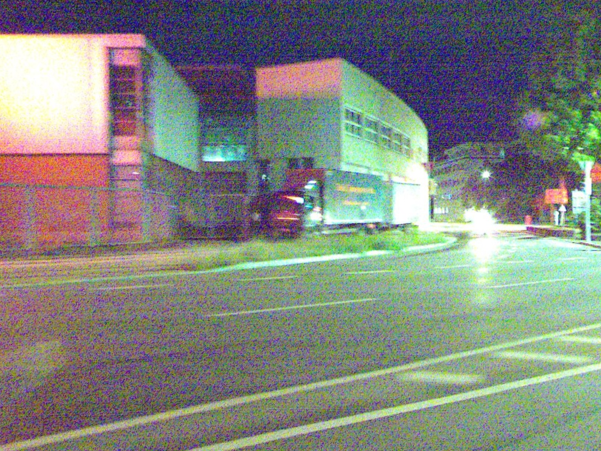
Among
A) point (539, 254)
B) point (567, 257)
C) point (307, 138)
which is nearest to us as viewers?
point (567, 257)

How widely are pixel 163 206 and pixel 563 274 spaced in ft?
64.2

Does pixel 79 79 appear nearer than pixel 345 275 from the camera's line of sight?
No

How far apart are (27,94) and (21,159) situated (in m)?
2.94

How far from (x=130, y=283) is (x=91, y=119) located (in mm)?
18343

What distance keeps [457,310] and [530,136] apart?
29697 millimetres

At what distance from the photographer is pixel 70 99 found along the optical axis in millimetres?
26822

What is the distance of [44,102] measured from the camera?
2685cm

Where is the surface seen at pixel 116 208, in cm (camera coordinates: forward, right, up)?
(2734, -884, 78)

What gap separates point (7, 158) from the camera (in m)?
27.0

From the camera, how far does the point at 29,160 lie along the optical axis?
2697 cm

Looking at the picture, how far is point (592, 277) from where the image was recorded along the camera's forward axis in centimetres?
1194

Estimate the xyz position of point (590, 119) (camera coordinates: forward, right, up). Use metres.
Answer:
(30.87, 16.82, 5.91)

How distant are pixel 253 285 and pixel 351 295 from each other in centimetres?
222

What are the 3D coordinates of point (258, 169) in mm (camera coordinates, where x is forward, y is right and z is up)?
(47107, -3478, 4571)

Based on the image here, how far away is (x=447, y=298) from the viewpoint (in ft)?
30.2

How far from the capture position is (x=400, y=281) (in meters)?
11.2

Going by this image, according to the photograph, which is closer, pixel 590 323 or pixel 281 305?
pixel 590 323

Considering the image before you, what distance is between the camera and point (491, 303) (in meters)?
8.74

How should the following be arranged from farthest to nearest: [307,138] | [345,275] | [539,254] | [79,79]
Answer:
[307,138] → [79,79] → [539,254] → [345,275]

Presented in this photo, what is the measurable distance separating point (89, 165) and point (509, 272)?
20.8 meters

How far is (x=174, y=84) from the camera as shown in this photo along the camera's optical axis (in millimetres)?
33757

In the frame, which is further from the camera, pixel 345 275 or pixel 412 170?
pixel 412 170
